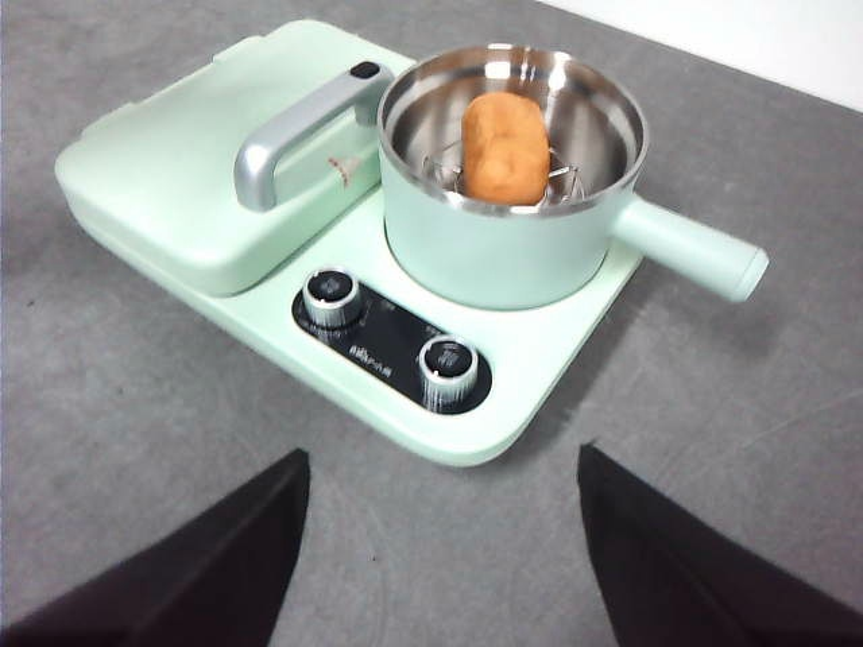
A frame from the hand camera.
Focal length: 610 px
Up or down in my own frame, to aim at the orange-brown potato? Up
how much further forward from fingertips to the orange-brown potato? About 10.0 in
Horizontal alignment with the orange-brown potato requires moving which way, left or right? Right
